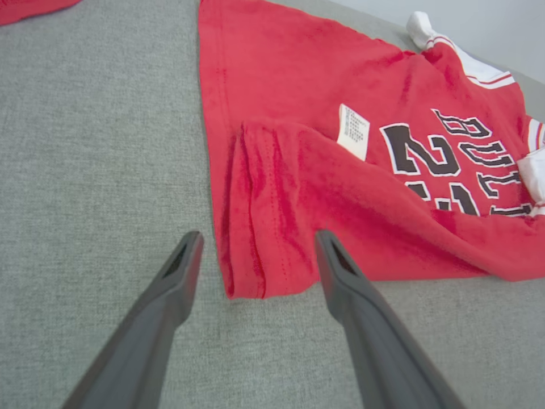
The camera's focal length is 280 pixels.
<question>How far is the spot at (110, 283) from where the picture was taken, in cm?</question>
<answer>~12.3 cm</answer>
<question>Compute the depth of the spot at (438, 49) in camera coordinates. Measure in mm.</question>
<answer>~301 mm</answer>
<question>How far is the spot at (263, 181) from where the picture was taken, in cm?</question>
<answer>~15.1 cm</answer>
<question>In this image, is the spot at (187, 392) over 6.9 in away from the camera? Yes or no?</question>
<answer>no</answer>
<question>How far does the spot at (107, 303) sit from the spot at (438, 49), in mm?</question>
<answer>~371 mm</answer>
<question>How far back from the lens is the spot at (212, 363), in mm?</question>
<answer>~128 mm</answer>
